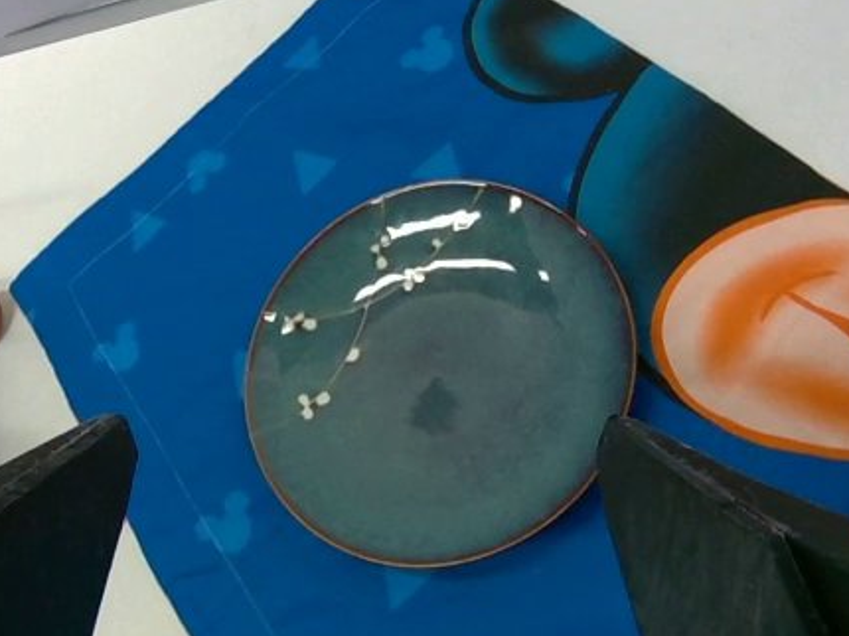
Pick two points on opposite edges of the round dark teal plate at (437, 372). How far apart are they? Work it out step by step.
True size ≈ 21.3 cm
Opposite edges: (352, 554), (523, 192)
Size in pixels = √((523 − 352)² + (554 − 192)²) = 400 px
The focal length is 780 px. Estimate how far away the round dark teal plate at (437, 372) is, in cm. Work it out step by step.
Distance from the camera = focal length × true size ÷ size in pixels = 780 × 21.3 ÷ 400 = 41.5 cm
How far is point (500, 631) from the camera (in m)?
0.37
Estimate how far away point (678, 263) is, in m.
0.40
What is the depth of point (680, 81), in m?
0.44
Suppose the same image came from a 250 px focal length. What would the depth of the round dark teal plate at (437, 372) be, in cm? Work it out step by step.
Distance from the camera = focal length × true size ÷ size in pixels = 250 × 21.3 ÷ 400 = 13.3 cm
